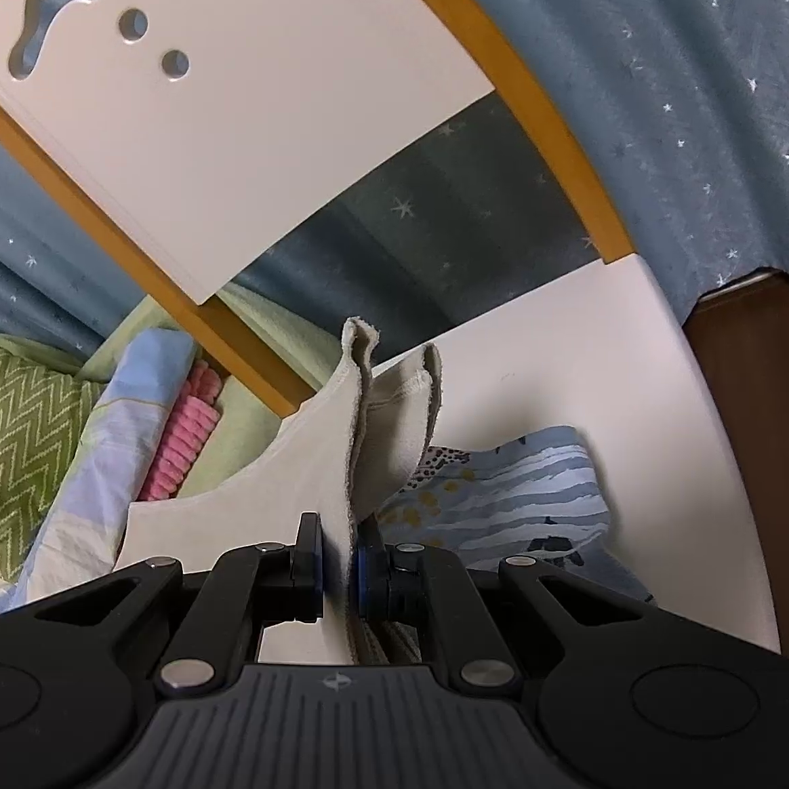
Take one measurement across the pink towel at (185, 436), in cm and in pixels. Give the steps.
True size ≈ 5.8 cm
Edge pixels: (164, 427), (203, 445)
Size in pixels = sqrt((203 - 164)^2 + (445 - 427)^2) = 43 px
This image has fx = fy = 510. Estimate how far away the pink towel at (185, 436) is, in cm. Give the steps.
Depth = focal length * true size / size in pixels = 510 * 5.8 / 43 = 68.8 cm
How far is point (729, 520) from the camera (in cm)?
17.1
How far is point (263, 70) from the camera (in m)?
0.281
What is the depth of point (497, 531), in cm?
22.4
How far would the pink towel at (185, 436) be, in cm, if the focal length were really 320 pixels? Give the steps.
Depth = focal length * true size / size in pixels = 320 * 5.8 / 43 = 43.2 cm
